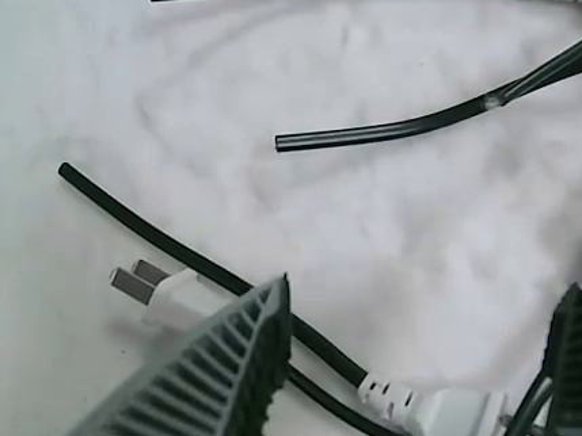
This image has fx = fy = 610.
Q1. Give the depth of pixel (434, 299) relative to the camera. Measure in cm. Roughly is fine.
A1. Approximately 18 centimetres

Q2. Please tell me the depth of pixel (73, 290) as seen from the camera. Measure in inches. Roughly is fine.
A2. Approximately 8 inches

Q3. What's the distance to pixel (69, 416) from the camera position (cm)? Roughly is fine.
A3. Approximately 20 centimetres

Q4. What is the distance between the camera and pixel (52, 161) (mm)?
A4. Approximately 226 millimetres

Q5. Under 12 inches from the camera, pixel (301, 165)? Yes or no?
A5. Yes

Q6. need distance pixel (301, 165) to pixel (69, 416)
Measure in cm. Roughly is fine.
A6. Approximately 11 centimetres

